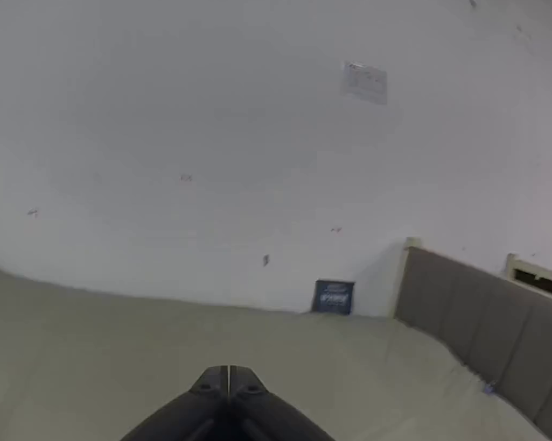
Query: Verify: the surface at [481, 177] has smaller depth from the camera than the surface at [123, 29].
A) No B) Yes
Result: A
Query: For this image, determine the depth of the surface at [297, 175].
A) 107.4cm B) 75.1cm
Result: B
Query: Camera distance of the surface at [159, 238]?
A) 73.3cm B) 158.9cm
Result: A
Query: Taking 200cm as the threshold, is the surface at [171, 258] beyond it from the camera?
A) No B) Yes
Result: A
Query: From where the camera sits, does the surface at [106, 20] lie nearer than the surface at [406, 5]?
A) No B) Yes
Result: B
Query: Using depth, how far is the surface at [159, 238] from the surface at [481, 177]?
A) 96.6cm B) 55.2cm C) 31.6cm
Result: A
